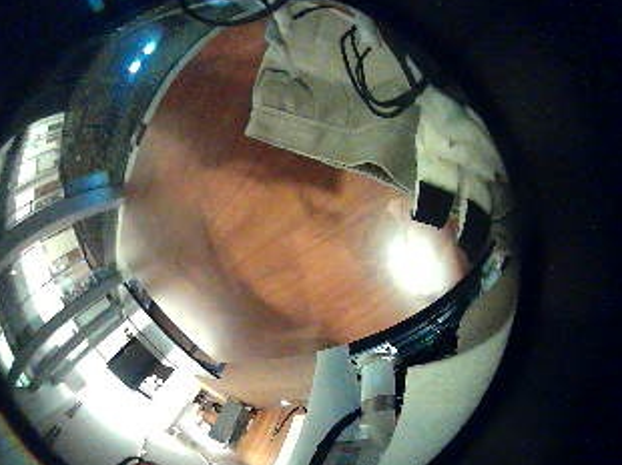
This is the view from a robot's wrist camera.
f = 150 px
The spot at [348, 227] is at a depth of 206 mm.
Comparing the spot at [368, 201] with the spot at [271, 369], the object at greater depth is the spot at [271, 369].
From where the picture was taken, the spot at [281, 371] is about 1512 mm away.
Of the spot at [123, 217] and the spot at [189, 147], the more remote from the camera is the spot at [123, 217].
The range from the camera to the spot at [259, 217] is 207 mm.
